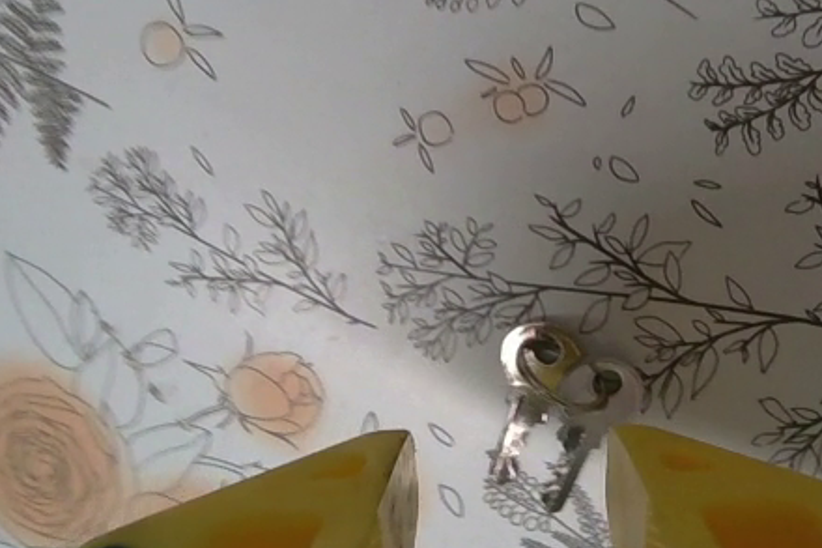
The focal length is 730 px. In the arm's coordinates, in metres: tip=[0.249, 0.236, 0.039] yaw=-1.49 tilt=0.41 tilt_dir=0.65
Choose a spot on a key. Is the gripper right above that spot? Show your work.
Key: at (540, 352)
Where the gripper would land: (547, 383)
Gap right in the picture ≈ -0.001 m
Gap up in the picture ≈ 0.005 m
Picture right, in the arm's axes = (cos(yaw), sin(yaw)) = (cos(-1.49), sin(-1.49)) = (0.081, -0.997)
Picture up, in the arm's axes = (-sin(yaw), cos(yaw)) = (0.997, 0.081)
Move = gap right × picture right + gap up × picture up = -0.001 × (0.081, -0.997) + 0.005 × (0.997, 0.081) = (0.005, 0.001) m
Goal = tip + move = (0.249, 0.236) + (0.005, 0.001) = (0.254, 0.237) m
Distance to move = √(0.005² + 0.001²) = 0.005 m
Lined up (within 0.02 m)? 0.005 < 0.02, so yes
